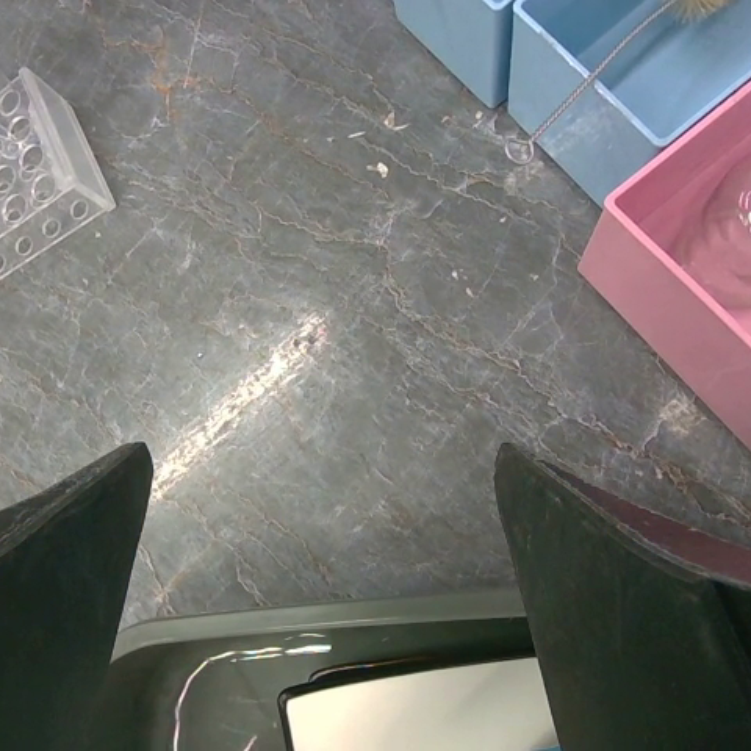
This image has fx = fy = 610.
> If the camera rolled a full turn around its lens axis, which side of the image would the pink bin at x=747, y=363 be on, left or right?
right
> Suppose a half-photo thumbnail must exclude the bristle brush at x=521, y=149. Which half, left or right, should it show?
left
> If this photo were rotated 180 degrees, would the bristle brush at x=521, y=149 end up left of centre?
yes
